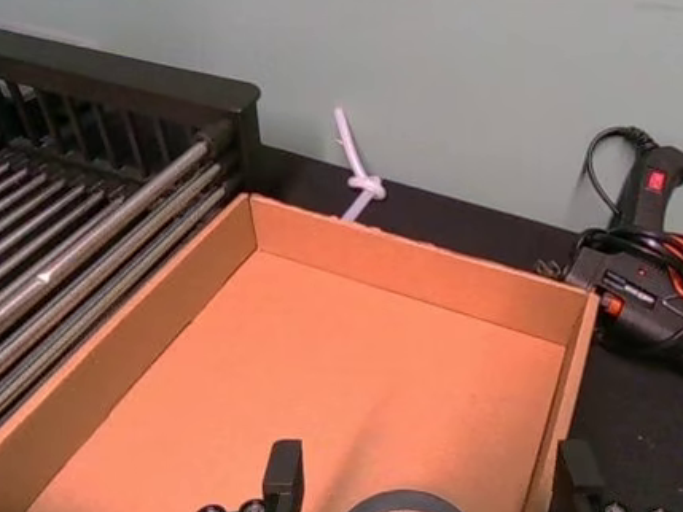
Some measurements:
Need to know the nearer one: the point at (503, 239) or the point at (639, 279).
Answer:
The point at (639, 279)
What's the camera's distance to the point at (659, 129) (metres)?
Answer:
0.336 m
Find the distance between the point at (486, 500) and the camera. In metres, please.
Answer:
0.257 m
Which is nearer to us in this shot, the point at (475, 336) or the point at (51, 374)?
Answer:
The point at (51, 374)
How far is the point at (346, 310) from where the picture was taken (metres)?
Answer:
0.345 m
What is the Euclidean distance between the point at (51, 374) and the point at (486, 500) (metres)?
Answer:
0.190 m
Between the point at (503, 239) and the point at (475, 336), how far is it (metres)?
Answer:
0.089 m
